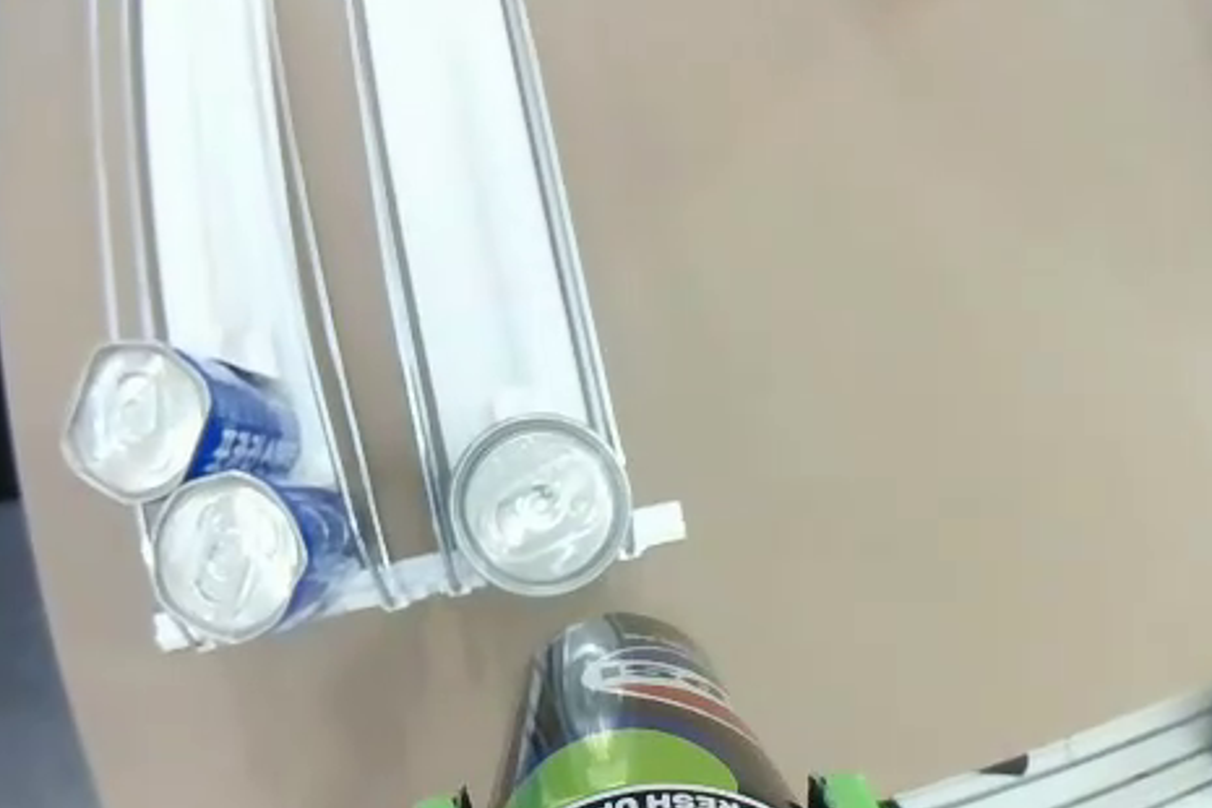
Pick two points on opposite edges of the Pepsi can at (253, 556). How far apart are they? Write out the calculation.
Physical span ≈ 4.9 cm
Endpoints: (233, 473), (272, 629)
Apparent span = √((272 − 233)² + (629 − 473)²) = 161 px
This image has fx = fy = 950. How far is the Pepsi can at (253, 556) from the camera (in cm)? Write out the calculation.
Depth = focal length × physical span / apparent span = 950 × 4.9 / 161 = 28.9 cm
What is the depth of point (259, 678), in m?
0.415
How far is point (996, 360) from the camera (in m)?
0.446
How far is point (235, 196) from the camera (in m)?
0.399
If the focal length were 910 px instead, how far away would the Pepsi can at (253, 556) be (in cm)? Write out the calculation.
Depth = focal length × physical span / apparent span = 910 × 4.9 / 161 = 27.7 cm
